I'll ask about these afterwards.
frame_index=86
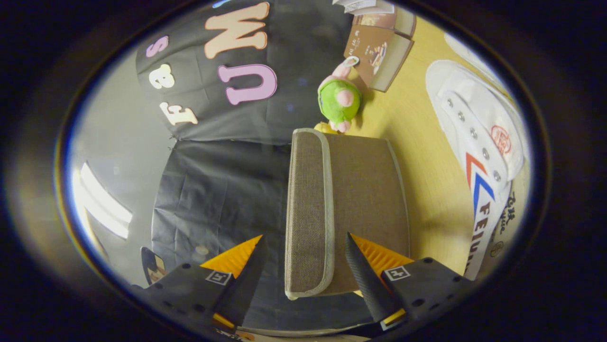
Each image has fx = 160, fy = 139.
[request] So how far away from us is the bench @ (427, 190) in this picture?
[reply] 16.6 centimetres.
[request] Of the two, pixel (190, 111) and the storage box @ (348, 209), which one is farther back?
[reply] Pixel (190, 111).
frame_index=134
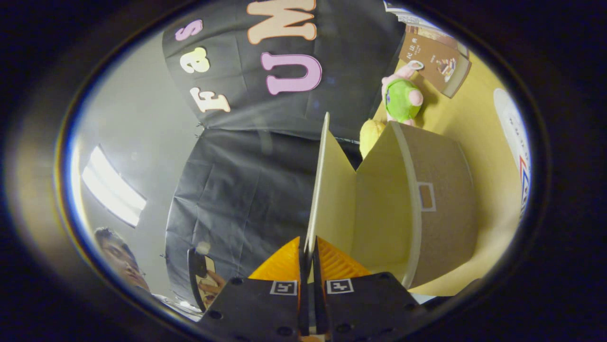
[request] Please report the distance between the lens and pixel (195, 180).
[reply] 92.2 centimetres.
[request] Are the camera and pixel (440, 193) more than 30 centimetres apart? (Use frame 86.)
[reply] No.
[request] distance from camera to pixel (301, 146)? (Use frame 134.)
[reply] 101.9 centimetres.
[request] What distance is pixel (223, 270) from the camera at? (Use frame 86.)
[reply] 7.4 centimetres.
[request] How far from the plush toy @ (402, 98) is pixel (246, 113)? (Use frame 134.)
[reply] 100.8 centimetres.
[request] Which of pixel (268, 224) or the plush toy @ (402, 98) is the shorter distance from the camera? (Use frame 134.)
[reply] The plush toy @ (402, 98).
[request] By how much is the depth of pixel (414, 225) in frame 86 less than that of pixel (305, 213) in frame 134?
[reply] 62.3 centimetres.
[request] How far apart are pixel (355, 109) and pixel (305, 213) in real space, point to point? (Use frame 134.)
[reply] 70.7 centimetres.
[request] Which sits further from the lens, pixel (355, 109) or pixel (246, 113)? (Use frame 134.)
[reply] Pixel (246, 113).
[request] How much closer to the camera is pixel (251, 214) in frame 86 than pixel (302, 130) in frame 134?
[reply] 20.3 centimetres.
